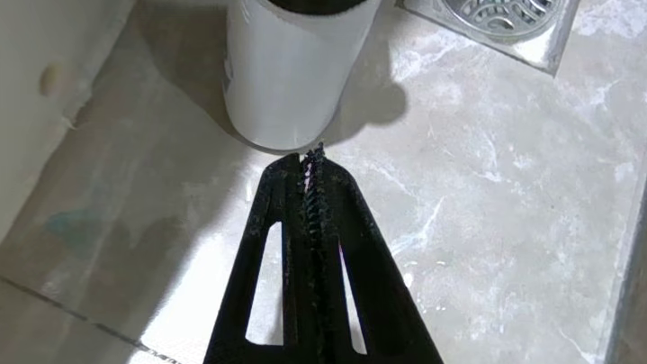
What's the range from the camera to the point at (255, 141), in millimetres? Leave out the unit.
319
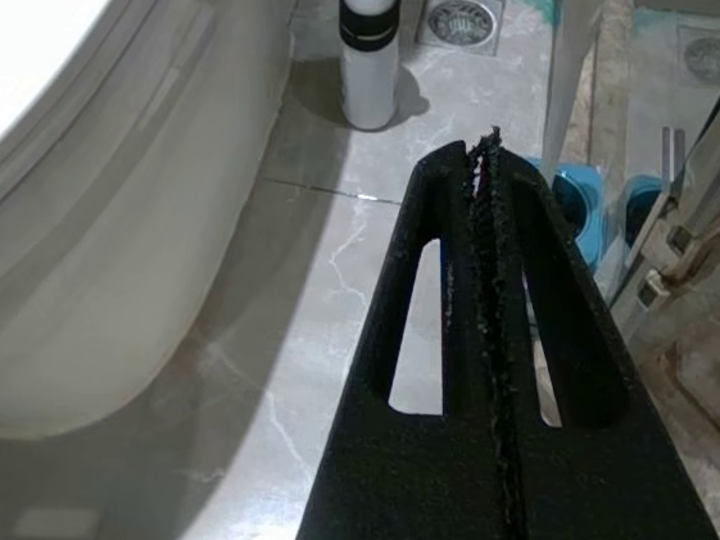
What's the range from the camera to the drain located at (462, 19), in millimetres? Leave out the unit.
967
